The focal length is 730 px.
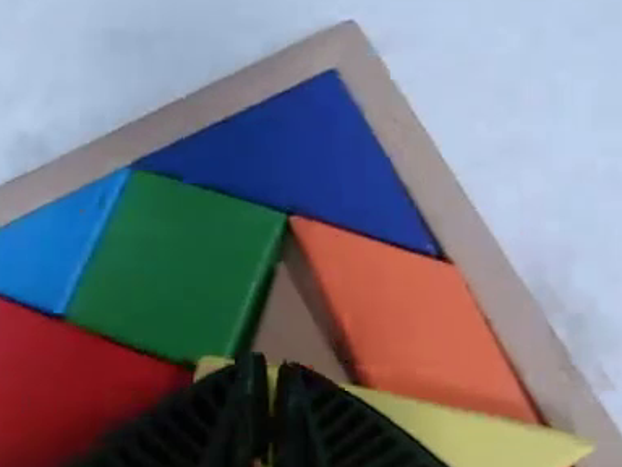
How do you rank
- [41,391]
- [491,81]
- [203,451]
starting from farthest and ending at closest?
[491,81], [41,391], [203,451]

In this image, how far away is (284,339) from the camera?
14.7 centimetres

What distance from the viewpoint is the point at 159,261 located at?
0.504 feet

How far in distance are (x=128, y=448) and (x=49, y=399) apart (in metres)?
0.052

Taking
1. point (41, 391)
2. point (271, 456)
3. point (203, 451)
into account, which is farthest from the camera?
point (41, 391)

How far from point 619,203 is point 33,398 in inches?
5.06

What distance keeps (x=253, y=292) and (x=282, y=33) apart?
0.219 ft

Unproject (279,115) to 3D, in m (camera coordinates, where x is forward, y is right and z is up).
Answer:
(0.165, -0.007, 0.026)

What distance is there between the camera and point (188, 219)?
0.156 meters

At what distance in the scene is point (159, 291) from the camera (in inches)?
5.95

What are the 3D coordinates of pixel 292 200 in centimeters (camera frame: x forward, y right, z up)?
(15.6, -0.4, 0.7)

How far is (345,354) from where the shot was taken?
14.4 cm

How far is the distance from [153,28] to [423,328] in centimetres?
9.8

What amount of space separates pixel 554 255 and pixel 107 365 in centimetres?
9.5

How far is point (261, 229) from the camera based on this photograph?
153 mm

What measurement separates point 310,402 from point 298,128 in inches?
2.71

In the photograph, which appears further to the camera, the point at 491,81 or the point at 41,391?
the point at 491,81

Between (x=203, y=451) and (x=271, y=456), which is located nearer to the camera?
(x=203, y=451)

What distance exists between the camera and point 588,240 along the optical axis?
15.4 cm

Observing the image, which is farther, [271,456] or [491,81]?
[491,81]

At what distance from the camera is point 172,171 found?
0.163m

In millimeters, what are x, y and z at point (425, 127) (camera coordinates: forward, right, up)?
(166, 26, 24)

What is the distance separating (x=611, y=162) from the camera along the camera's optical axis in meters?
0.160
